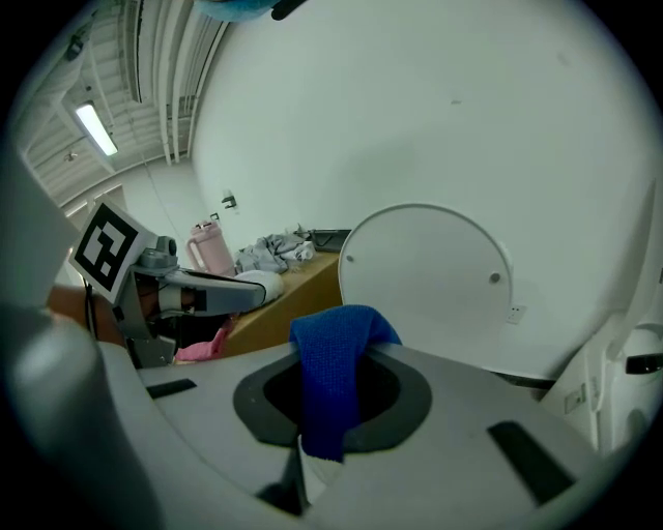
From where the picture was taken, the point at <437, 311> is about 26.2cm away.
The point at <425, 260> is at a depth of 24.9cm.
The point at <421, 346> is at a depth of 31.7cm.
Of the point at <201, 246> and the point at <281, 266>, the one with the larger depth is the point at <281, 266>.
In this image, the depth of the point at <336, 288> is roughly 57.8cm.
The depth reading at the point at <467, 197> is 32.4cm.
